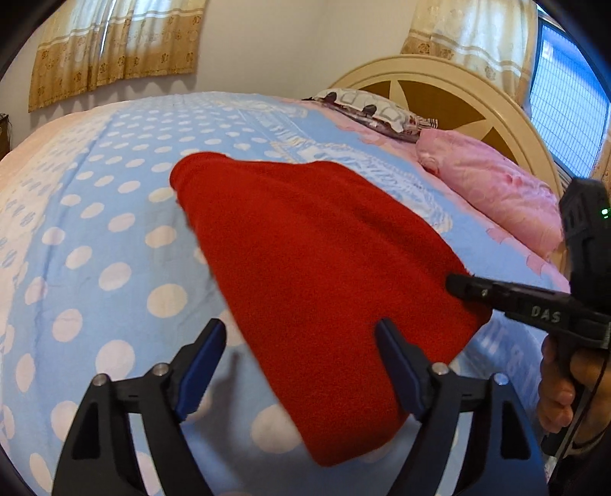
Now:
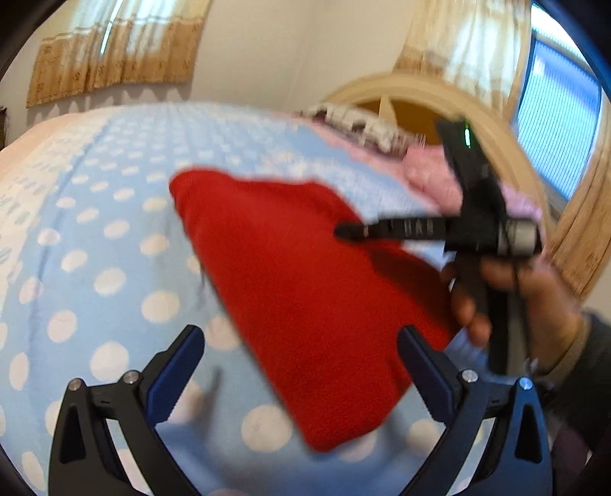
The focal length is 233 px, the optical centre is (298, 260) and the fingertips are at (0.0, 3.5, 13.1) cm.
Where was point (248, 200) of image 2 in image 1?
[252, 186]
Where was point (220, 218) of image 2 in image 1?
[223, 205]
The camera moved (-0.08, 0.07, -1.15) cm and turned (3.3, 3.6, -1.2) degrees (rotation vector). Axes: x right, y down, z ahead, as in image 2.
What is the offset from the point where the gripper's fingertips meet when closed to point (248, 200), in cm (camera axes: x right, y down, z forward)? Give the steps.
In image 1: (252, 186)
Lens distortion: small
Corrected for the turn = (252, 186) rotated by (-3.3, -3.6, 1.2) degrees = (239, 199)
Parallax in x = 239 − 248 = -9 px, too small to triangulate
Depth ≈ 21.1 cm
Right of the camera ≈ -4.8 cm
Down from the camera ≈ -5.6 cm
Offset = (right, down, depth) − fingertips = (-4.8, -5.6, 21.1) − (0.0, 3.5, 13.1) = (-4.8, -9.1, 8.0) cm
Between the fingers? no
